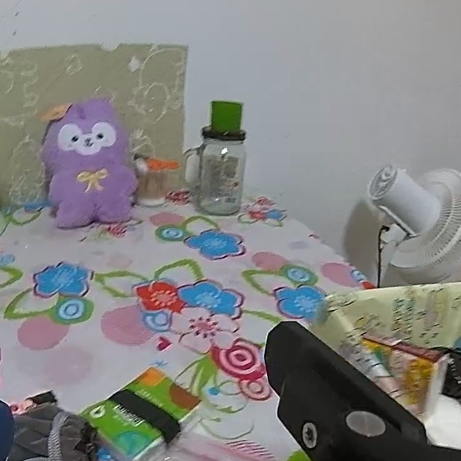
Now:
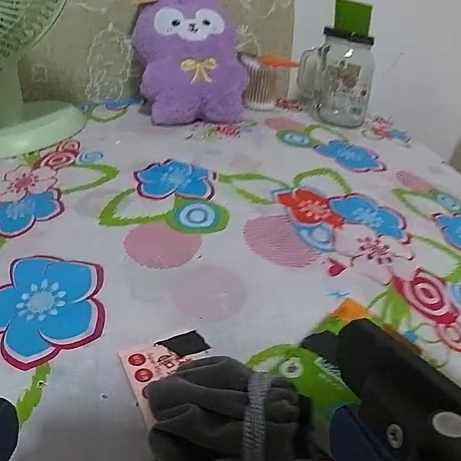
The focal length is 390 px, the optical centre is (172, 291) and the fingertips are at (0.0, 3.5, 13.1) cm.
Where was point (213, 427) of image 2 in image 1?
[34, 440]
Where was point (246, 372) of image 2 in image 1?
[57, 411]
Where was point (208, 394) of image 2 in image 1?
[34, 422]
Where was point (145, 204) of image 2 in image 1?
[37, 301]
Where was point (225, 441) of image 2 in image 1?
[41, 447]
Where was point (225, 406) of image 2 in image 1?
[42, 428]
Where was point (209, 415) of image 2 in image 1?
[34, 433]
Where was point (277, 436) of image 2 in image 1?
[66, 444]
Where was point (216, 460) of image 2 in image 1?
[36, 457]
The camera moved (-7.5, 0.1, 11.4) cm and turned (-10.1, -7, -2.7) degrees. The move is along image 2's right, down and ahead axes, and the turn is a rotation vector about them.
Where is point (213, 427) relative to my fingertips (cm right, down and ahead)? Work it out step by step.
Same point in image 1: (34, 440)
Lens distortion: too large to triangulate
Depth: about 12.6 cm
Right of the camera: about 1.4 cm
Down from the camera: about 4.6 cm
From the fingertips = (right, down, depth) - fingertips = (1.4, 4.6, 12.6) - (0.0, 3.5, 13.1) = (1.4, 1.1, -0.5) cm
If I closed now, would that point be between the fingertips? yes
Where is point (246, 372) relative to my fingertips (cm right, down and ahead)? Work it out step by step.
Same point in image 1: (57, 411)
Lens distortion: too large to triangulate
Depth: about 13.7 cm
Right of the camera = (x - centre x) * depth / focal length = (246 - 172) * 13.7 / 390 = 2.6 cm
Down from the camera = (y - centre y) * depth / focal length = (372 - 291) * 13.7 / 390 = 2.8 cm
From the fingertips = (right, down, depth) - fingertips = (2.6, 2.8, 13.7) - (0.0, 3.5, 13.1) = (2.6, -0.7, 0.6) cm
If I closed now, would that point be between the fingertips? maybe
